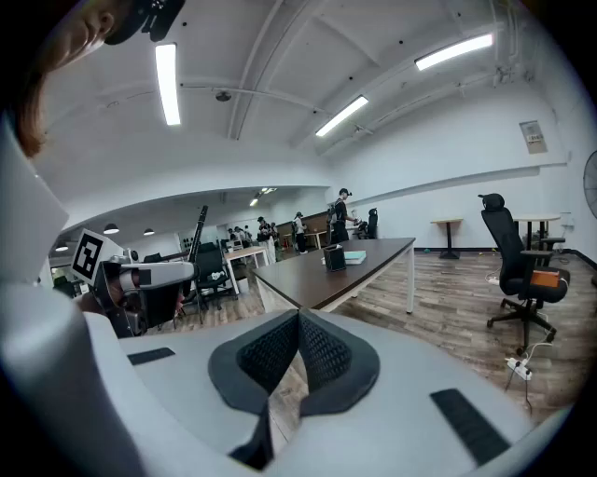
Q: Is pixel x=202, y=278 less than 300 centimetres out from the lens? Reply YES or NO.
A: YES.
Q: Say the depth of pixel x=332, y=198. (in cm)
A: Somewhere near 439.5 centimetres.
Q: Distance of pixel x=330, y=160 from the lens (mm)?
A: 4168 millimetres or so.
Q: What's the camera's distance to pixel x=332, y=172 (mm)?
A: Somewhere near 4229 millimetres.
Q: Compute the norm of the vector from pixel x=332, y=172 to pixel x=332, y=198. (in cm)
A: I'd say 84.9 centimetres.
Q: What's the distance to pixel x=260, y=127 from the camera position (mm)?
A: That's 2648 millimetres.
